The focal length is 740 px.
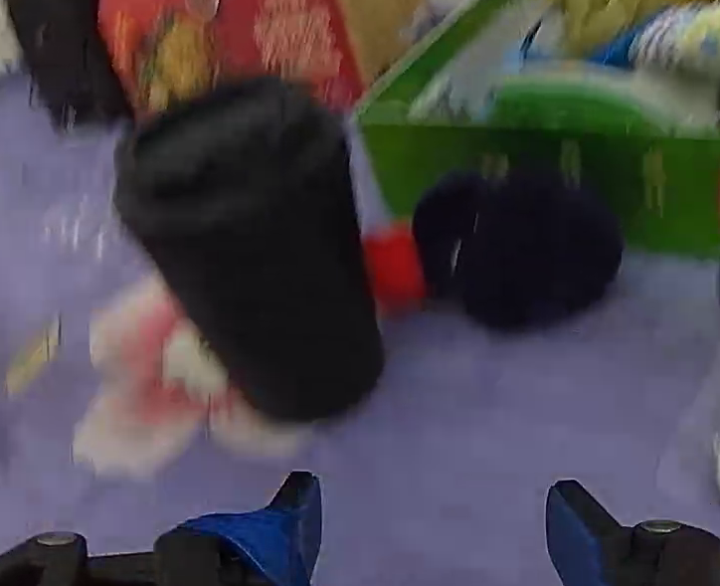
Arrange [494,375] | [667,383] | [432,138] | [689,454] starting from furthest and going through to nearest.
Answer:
1. [432,138]
2. [494,375]
3. [667,383]
4. [689,454]

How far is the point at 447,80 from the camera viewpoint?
411 mm

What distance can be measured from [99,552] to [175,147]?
0.504ft

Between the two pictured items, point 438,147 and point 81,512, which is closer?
point 81,512

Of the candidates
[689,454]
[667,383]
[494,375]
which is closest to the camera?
[689,454]

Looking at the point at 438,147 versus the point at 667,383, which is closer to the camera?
the point at 667,383

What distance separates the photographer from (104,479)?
293 mm

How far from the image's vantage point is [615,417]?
0.26 meters

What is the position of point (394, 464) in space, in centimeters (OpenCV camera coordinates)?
(1.2, 6.2, 26.6)

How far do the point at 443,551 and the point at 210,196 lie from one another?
134 mm

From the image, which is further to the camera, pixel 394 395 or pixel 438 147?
pixel 438 147

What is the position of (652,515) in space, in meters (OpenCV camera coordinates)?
(0.094, 0.072, 0.219)

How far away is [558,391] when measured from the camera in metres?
0.27

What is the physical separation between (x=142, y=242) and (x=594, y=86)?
181mm

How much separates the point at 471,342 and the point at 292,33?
0.930ft

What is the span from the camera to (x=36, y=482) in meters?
0.30

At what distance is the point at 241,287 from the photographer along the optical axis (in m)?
0.24

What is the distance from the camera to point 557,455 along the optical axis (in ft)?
0.82

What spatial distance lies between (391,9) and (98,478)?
38.0cm

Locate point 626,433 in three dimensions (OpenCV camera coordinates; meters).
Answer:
(0.094, 0.050, 0.248)

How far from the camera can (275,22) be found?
0.49 m

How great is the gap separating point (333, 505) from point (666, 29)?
22.7 cm

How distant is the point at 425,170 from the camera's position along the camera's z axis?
0.35 metres
